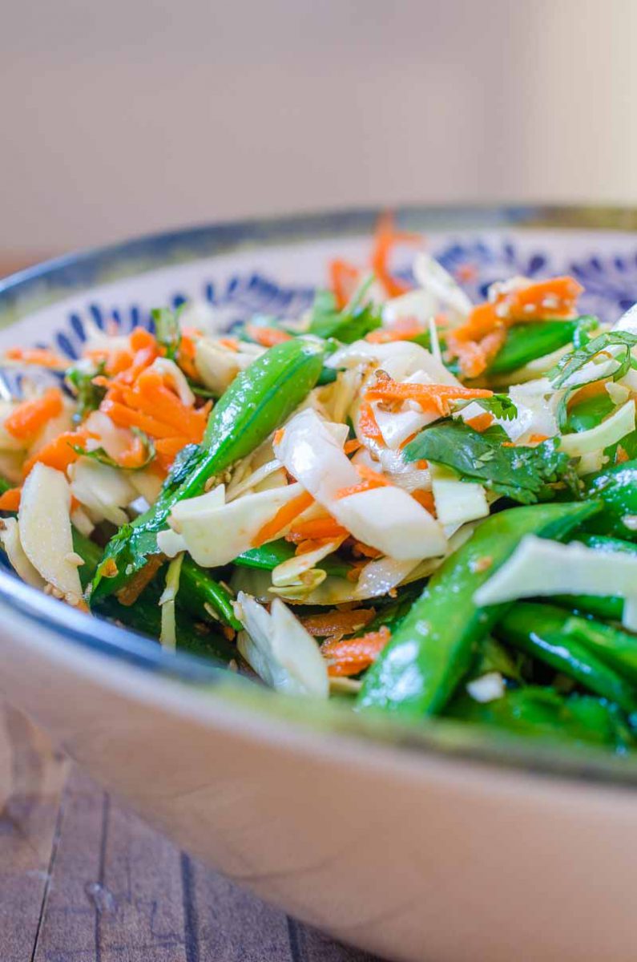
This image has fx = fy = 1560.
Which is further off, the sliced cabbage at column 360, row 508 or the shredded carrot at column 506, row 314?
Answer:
The shredded carrot
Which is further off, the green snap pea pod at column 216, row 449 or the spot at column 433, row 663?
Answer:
The green snap pea pod at column 216, row 449
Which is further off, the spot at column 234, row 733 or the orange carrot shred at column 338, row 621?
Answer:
The orange carrot shred at column 338, row 621
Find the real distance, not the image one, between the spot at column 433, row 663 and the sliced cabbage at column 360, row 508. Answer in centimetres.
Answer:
3.8 centimetres
